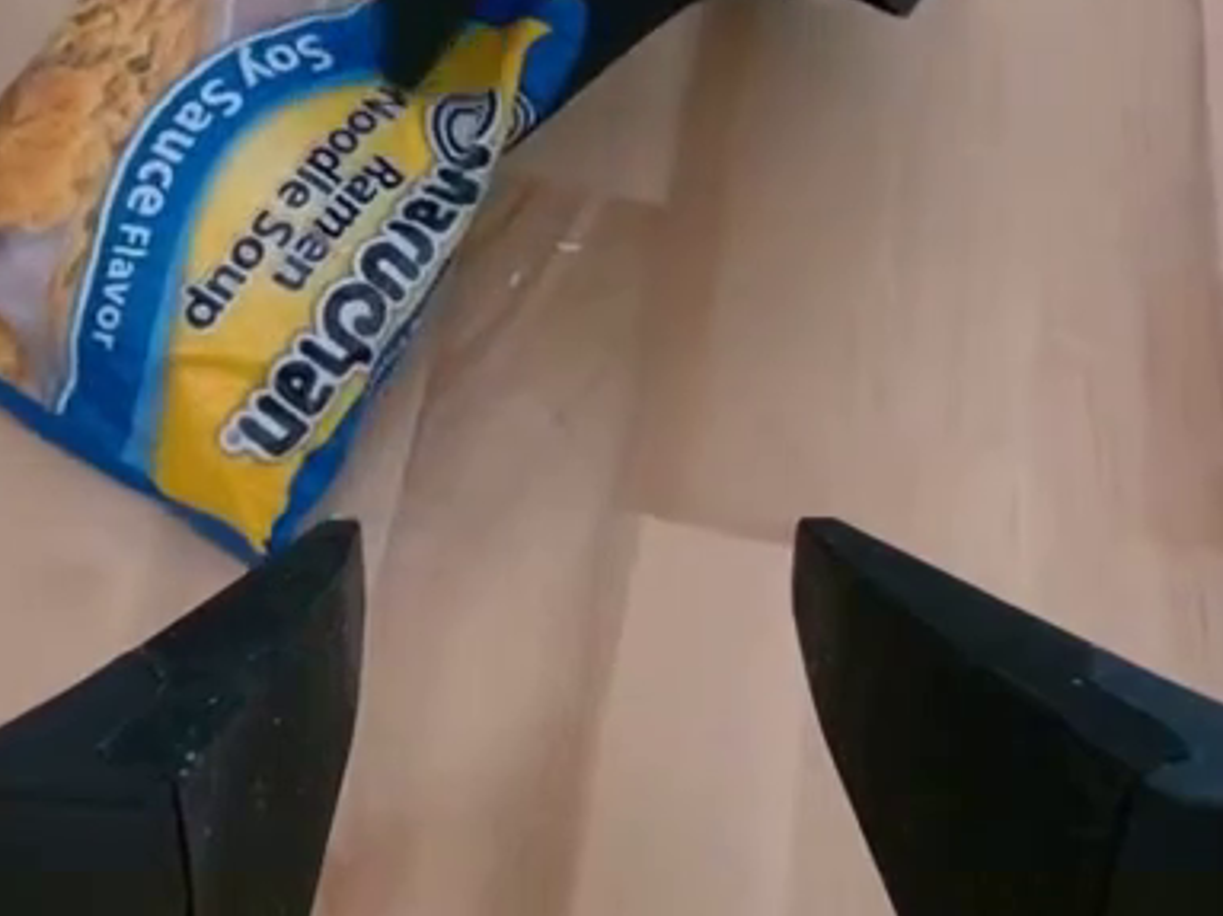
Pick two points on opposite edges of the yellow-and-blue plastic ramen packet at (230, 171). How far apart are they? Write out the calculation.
Real span ≈ 9.6 cm
Endpoints: (39, 55), (429, 291)
Apparent span = √((429 − 39)² + (291 − 55)²) = 456 px
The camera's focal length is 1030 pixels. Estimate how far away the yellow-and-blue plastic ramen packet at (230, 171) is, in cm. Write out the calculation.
Depth = focal length × real span / apparent span = 1030 × 9.6 / 456 = 21.7 cm
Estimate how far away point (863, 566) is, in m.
0.091
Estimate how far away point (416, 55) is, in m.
0.214
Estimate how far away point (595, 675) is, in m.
0.210
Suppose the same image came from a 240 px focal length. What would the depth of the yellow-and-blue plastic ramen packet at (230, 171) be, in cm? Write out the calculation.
Depth = focal length × real span / apparent span = 240 × 9.6 / 456 = 5.1 cm
